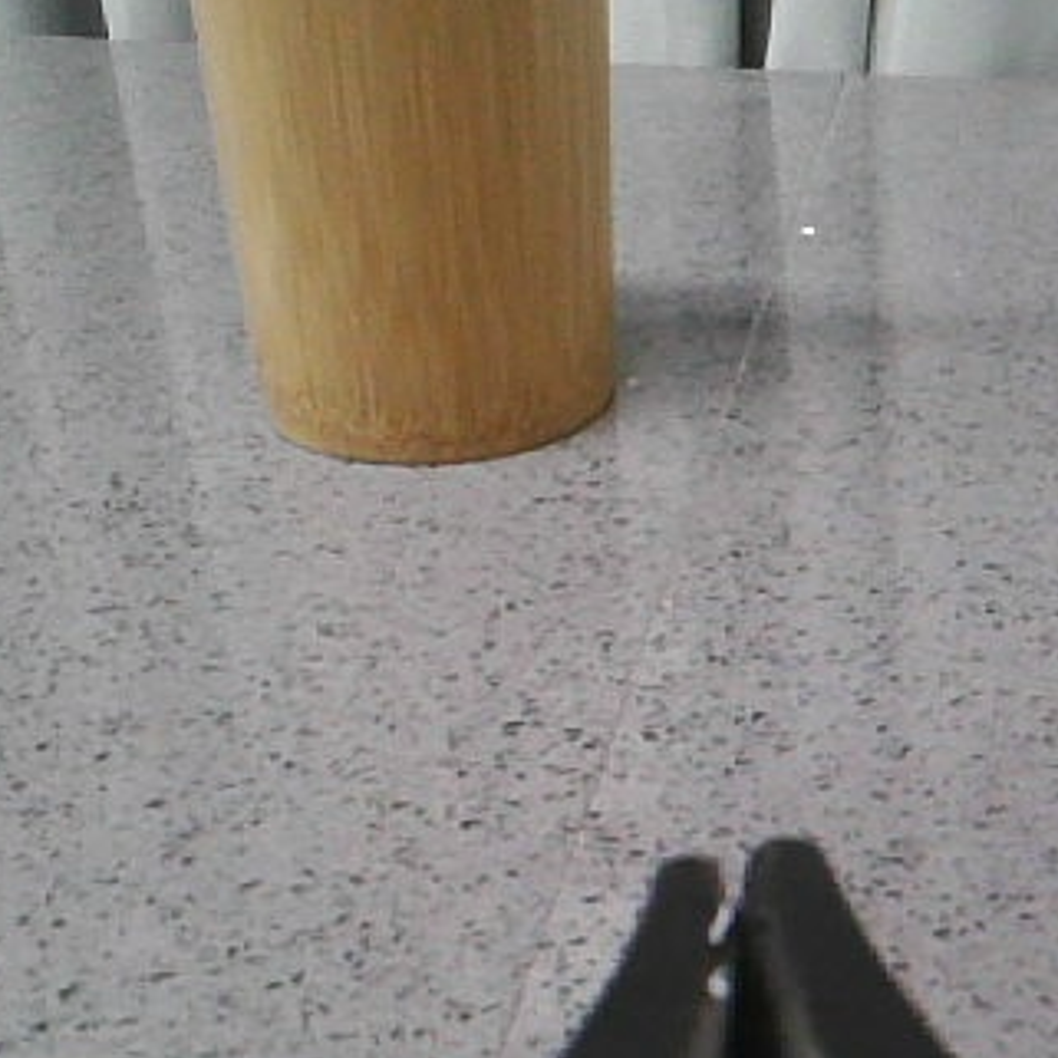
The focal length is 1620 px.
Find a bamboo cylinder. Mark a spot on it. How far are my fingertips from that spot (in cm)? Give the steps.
Where the fingertips would meet: at (775, 974), depth ~ 11.7 cm
Bamboo cylinder: at (397, 107), depth ~ 30.1 cm
Forward = object depth - fingertip depth = 30.1 - 11.7 = 18.4 cm
Right of the fingertips ~ -6.5 cm
Down from the fingertips ~ -11.0 cm
Distance = sqrt(forward**2 + right**2 + down**2) = sqrt(18.4**2 + (-6.5)**2 + (-11.0)**2) = 22.4 cm
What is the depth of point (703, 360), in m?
0.390
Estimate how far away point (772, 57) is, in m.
0.657
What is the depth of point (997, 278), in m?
0.444
